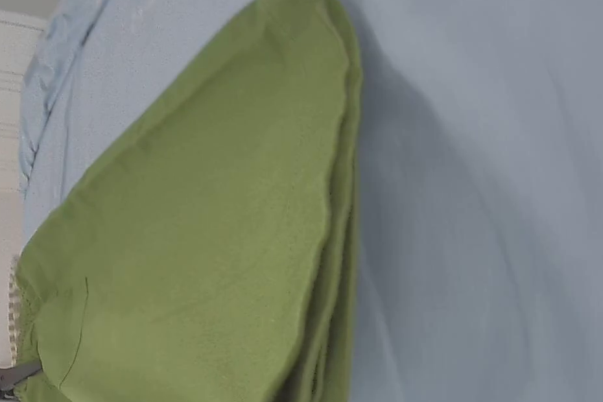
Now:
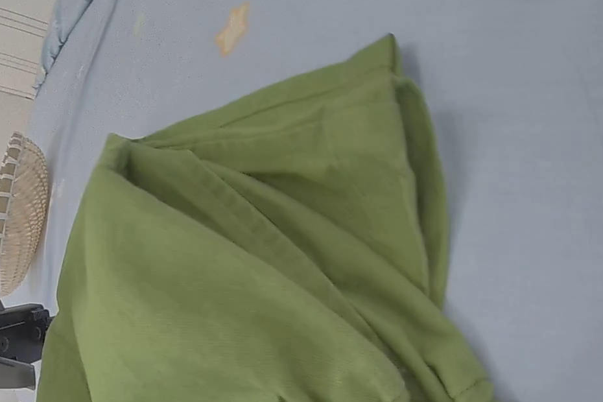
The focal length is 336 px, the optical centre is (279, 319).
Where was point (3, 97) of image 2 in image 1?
out of view
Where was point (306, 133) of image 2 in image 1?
[177, 312]
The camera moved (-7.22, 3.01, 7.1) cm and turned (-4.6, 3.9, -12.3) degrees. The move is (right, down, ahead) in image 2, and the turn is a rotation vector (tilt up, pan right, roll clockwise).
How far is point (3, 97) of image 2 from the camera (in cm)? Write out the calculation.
Same point in image 1: out of view, so can't triangulate
Depth ≈ 158.3 cm
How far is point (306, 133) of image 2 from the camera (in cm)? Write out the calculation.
Same point in image 1: (177, 312)
Lens distortion: too large to triangulate
Depth ≈ 10.1 cm
